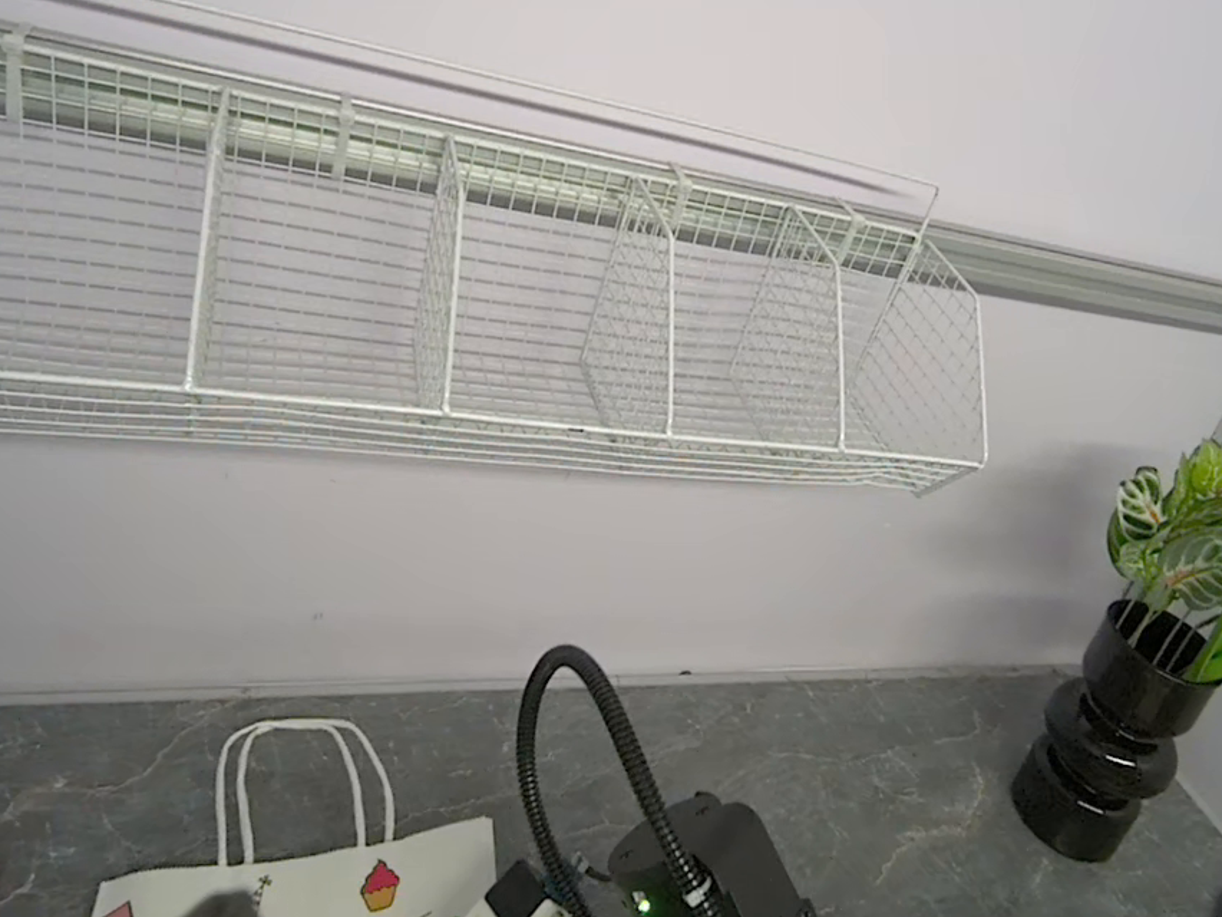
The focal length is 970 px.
Roughly how long would you say the black vase is? Tell me briefly.
I'd guess 7.7 inches.
